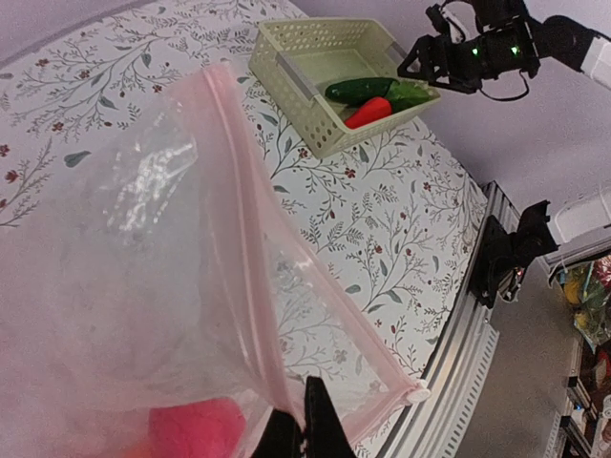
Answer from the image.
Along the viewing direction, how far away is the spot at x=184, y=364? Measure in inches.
The estimated depth of the spot at x=184, y=364 from the camera is 11.0 inches.

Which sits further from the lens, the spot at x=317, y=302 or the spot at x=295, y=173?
When the spot at x=295, y=173 and the spot at x=317, y=302 are compared by camera distance, the farther is the spot at x=295, y=173.

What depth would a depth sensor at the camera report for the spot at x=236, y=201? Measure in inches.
The camera sees the spot at x=236, y=201 at a depth of 14.4 inches.

